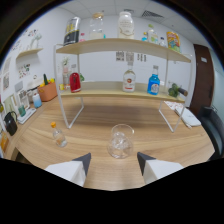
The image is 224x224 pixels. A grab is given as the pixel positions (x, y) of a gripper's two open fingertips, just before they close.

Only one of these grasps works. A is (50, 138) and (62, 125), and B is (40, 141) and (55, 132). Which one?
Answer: A

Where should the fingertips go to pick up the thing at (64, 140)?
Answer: [[47, 136], [65, 126]]

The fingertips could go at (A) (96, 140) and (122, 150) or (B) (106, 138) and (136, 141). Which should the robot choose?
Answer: B

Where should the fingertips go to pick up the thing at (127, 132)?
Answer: [[106, 138], [136, 142]]

